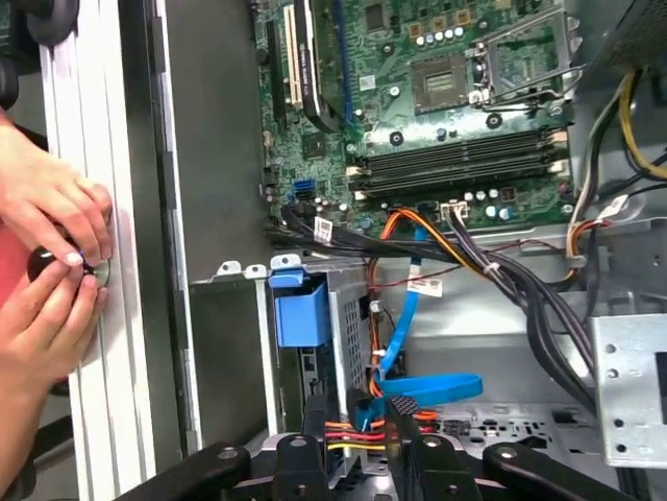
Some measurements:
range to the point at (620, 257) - 8.6 in
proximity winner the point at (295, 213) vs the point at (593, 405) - The point at (593, 405)
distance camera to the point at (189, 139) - 9.6 in
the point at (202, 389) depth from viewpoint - 9.8 in
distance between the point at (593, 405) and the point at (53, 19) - 24.6 in
